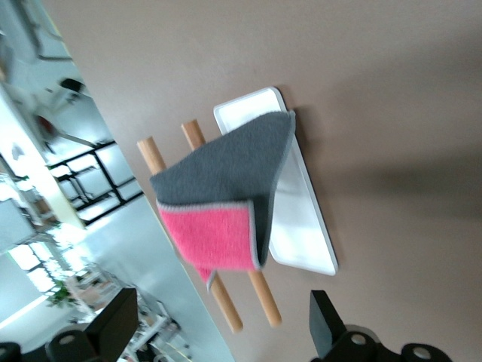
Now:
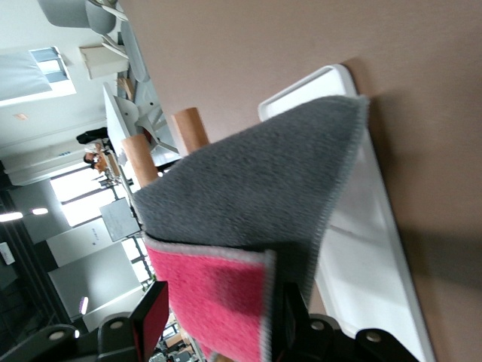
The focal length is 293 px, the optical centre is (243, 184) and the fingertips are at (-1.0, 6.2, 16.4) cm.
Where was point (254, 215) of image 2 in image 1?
[238, 181]
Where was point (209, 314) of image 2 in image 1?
[214, 244]
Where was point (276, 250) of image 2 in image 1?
[252, 199]
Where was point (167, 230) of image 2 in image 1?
[181, 198]
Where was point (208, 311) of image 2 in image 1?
[213, 243]
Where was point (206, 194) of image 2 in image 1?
[210, 172]
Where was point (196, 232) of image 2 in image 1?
[203, 196]
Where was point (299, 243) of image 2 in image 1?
[263, 194]
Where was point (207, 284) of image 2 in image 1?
[212, 226]
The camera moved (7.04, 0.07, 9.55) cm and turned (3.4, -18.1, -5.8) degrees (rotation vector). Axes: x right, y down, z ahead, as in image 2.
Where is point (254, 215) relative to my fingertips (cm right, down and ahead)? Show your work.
Match in image 1: (238, 181)
Lens distortion: small
Corrected for the turn = (238, 181) rotated by (-3.4, 18.1, 5.8) degrees = (333, 203)
Disparity in x = 333 − 254 = 79 px
Pixels from centre = 333 − 243 = 90 px
Depth = (focal length × move right − pixels from centre × move ahead) ÷ disparity = (293 × 7.04 − 90 × 9.55) ÷ 79 = (2062.72 − 859.5) ÷ 79 = 1203.22 ÷ 79 = 15.2 cm
Right of the camera = (x − centre x) × depth ÷ focal length = (254 − 243) × 15.2 ÷ 293 = 0.6 cm
Down from the camera = (y − centre y) × depth ÷ focal length = (215 − 184) × 15.2 ÷ 293 = 1.6 cm
Offset = (right, down, depth) − fingertips = (0.6, 1.6, 15.2) − (-1.0, 6.2, 16.4) = (1.6, -4.6, -1.2) cm
Between the fingers? no
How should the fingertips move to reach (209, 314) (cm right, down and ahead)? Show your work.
Match in image 1: (214, 244)
Lens distortion: small
Corrected for the turn = (214, 244) rotated by (-3.4, 18.1, 5.8) degrees = (301, 265)
Disparity in x = 301 − 209 = 92 px
Pixels from centre = 301 − 243 = 58 px
Depth = (focal length × move right − pixels from centre × move ahead) ÷ disparity = (293 × 7.04 − 58 × 9.55) ÷ 92 = (2062.72 − 553.9) ÷ 92 = 1508.82 ÷ 92 = 16.4 cm
Right of the camera = (x − centre x) × depth ÷ focal length = (209 − 243) × 16.4 ÷ 293 = -1.9 cm
Down from the camera = (y − centre y) × depth ÷ focal length = (314 − 184) × 16.4 ÷ 293 = 7.3 cm
Offset = (right, down, depth) − fingertips = (-1.9, 7.3, 16.4) − (-1.0, 6.2, 16.4) = (-0.9, 1.1, 0.0) cm
Between the fingers? maybe
